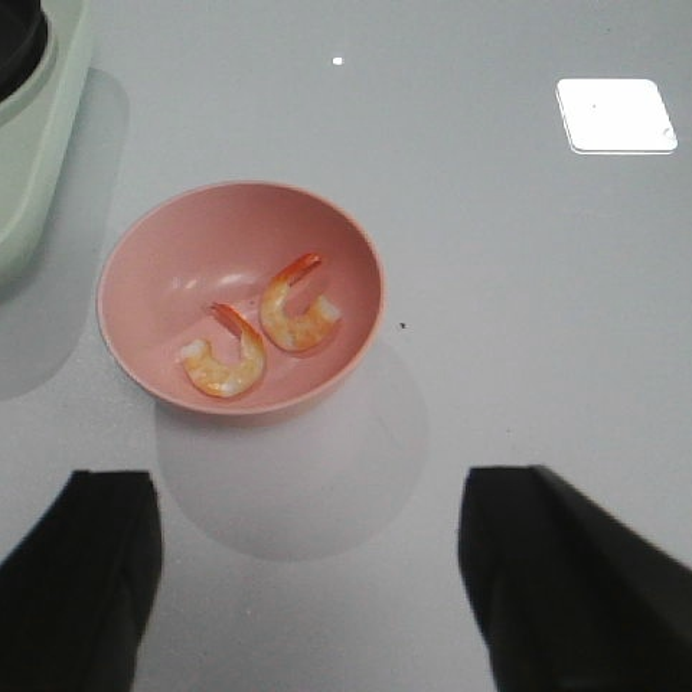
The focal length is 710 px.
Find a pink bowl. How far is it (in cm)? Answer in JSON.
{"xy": [214, 244], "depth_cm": 37.8}
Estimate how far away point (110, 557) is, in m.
0.09
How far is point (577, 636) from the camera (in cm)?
7.9
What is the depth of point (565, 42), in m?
0.52
